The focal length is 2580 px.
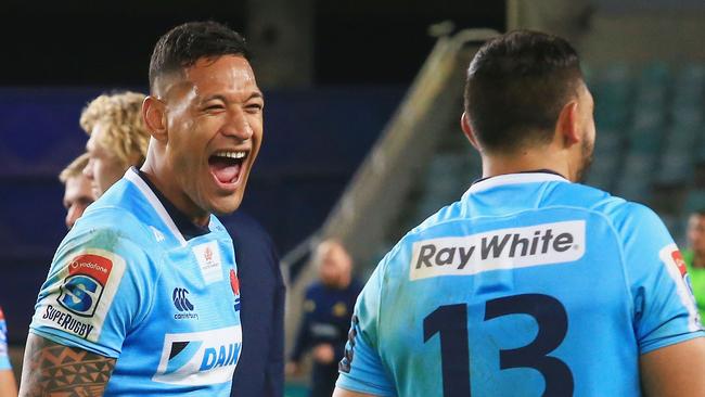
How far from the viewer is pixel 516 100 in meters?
4.79

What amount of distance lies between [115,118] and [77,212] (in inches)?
32.7

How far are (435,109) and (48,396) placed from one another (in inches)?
800

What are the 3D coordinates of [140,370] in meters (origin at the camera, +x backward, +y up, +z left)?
(-5.46, -0.36, 0.45)

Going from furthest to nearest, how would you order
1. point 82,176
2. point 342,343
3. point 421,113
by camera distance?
point 421,113 → point 342,343 → point 82,176

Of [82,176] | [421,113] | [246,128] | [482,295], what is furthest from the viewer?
[421,113]

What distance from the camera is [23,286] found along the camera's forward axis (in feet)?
87.4

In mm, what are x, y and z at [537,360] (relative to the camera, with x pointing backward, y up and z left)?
(-4652, -293, -334)

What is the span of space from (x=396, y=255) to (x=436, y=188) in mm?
19014

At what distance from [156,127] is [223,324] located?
0.49m

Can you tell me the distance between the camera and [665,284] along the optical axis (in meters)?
4.56

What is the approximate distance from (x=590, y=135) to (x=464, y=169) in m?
19.2

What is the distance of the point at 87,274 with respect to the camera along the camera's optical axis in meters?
5.24

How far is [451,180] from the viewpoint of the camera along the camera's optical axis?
23922 millimetres

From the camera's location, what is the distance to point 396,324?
492 centimetres

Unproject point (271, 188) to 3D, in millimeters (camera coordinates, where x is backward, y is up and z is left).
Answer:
(-27531, 110, 863)

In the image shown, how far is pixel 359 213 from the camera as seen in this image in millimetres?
23922

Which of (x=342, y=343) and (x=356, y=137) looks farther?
(x=356, y=137)

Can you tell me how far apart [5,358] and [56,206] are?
20517 millimetres

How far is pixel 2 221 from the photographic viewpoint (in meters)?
26.6

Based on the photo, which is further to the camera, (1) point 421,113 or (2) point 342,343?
(1) point 421,113

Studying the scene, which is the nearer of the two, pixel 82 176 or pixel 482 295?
pixel 482 295

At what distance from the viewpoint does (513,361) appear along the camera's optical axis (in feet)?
15.4
